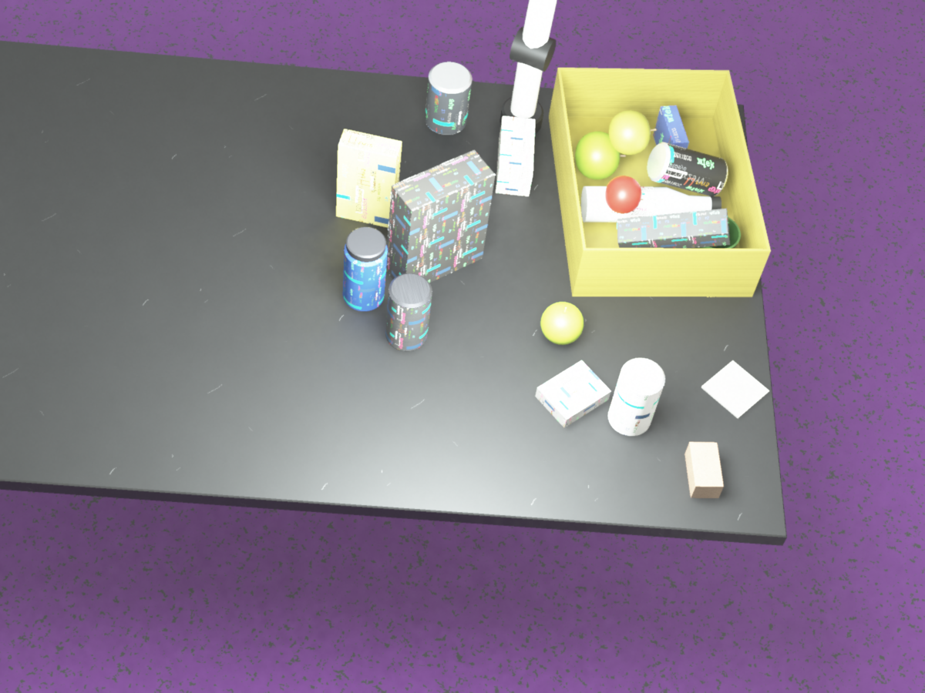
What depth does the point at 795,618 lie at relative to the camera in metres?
2.908

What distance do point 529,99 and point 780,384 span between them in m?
0.971

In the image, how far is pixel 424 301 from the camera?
2290 millimetres

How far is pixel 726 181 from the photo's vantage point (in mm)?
2638

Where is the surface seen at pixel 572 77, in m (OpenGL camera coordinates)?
(0.189, 0.463, -2.619)

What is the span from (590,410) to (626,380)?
125 mm

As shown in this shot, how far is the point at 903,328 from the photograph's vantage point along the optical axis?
3.339 m

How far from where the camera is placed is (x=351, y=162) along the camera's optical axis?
7.911ft

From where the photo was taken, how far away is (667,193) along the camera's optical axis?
2535mm

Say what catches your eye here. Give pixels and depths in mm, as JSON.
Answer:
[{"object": "bottle", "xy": [647, 206], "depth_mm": 2527}]

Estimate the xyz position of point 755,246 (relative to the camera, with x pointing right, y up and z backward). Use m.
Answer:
(0.476, 0.163, -2.470)

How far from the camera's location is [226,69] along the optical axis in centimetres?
270.0

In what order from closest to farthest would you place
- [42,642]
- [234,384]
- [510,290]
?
[234,384]
[510,290]
[42,642]

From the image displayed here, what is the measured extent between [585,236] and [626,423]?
391 millimetres

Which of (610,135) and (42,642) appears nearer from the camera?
(610,135)

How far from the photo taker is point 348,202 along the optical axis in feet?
8.180

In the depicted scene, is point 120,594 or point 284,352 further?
point 120,594

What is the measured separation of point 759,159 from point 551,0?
1284 mm
